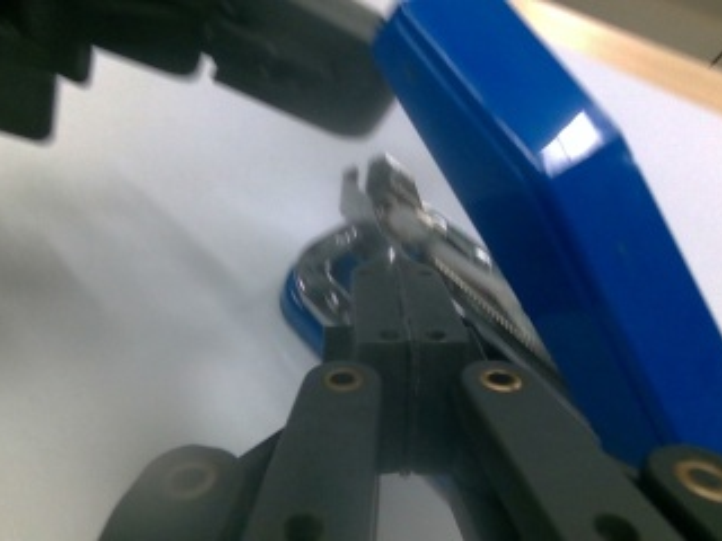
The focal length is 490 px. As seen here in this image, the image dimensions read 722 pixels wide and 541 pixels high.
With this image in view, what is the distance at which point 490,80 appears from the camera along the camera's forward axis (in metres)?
0.080

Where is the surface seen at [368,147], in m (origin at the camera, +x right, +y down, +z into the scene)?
(0.003, -0.050, 0.200)

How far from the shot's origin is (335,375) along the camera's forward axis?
0.222 feet

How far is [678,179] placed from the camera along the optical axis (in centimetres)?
19.9

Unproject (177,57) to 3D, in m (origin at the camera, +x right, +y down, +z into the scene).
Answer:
(-0.034, -0.039, 0.088)

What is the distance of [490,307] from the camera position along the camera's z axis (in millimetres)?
103

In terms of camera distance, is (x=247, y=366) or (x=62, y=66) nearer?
(x=62, y=66)

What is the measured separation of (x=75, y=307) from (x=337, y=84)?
10.3cm

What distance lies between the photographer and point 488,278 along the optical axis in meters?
0.110

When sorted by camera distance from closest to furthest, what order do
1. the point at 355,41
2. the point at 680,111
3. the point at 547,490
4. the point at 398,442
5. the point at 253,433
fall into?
the point at 547,490 → the point at 398,442 → the point at 355,41 → the point at 253,433 → the point at 680,111

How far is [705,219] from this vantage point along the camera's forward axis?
18.4 cm

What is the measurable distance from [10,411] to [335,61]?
117mm

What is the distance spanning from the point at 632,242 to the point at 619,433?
30 millimetres

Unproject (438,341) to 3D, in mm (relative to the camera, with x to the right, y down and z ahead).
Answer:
(11, 11, 73)

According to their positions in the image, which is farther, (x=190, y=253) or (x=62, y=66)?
(x=190, y=253)

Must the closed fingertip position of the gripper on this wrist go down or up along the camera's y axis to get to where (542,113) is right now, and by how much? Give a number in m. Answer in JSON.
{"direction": "up", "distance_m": 0.031}

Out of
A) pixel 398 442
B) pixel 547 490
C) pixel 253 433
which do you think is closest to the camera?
pixel 547 490

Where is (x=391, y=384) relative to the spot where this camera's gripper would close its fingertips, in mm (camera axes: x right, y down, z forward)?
(-1, 10, -40)

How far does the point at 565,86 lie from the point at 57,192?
0.171 m

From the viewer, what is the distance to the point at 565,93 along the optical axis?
0.264ft

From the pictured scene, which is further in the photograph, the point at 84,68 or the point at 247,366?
the point at 247,366

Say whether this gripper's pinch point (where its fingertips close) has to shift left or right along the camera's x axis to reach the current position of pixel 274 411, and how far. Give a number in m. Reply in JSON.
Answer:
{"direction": "left", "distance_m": 0.028}

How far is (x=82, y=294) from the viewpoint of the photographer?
14.6 centimetres

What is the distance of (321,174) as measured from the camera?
18.8 centimetres

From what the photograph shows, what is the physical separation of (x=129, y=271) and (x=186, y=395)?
0.161 feet

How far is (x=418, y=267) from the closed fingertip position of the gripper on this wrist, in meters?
0.016

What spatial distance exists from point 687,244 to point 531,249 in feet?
0.411
